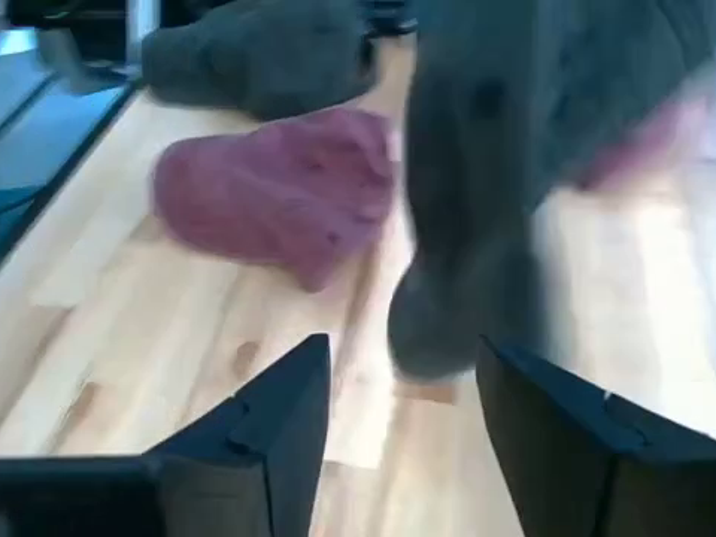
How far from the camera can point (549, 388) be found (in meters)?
0.075

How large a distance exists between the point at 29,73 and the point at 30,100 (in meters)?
0.288

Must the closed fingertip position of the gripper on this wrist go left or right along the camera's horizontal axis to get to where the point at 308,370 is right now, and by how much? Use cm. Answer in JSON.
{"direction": "left", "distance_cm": 2.1}

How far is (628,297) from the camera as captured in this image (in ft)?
1.165

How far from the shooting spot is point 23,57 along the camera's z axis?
104.83 inches

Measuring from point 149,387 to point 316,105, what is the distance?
1.039ft

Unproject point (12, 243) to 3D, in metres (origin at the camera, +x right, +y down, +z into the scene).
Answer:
(-0.321, -0.023, 0.450)

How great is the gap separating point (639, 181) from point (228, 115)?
16.55 inches

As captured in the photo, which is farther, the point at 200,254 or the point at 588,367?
the point at 200,254

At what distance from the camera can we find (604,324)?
0.345 meters

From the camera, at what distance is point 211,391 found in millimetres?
345

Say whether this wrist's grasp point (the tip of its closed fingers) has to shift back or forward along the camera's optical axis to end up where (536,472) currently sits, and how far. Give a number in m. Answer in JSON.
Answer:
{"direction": "back", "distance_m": 0.032}

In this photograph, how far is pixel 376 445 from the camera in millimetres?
311

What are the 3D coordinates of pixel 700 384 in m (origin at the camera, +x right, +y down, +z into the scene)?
(0.226, 0.076, 0.311)

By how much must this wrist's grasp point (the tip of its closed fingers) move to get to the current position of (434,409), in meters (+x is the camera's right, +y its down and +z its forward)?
(0.039, 0.075, 0.212)

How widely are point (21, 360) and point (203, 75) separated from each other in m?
0.335

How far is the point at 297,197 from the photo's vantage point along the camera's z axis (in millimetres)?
373

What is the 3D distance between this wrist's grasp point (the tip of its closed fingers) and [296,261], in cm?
27.0

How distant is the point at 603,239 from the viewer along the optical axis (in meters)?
0.389

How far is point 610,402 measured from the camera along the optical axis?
7.0 centimetres

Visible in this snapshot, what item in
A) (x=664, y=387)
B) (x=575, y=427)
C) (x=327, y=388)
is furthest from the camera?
(x=664, y=387)

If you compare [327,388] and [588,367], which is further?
[588,367]

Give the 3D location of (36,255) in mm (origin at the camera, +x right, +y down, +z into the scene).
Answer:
(-292, -11, 439)

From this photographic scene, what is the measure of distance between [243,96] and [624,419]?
51.2 centimetres

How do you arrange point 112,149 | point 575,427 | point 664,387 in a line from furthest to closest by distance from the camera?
point 112,149
point 664,387
point 575,427

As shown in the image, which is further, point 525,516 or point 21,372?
point 21,372

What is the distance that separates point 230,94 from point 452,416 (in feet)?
1.327
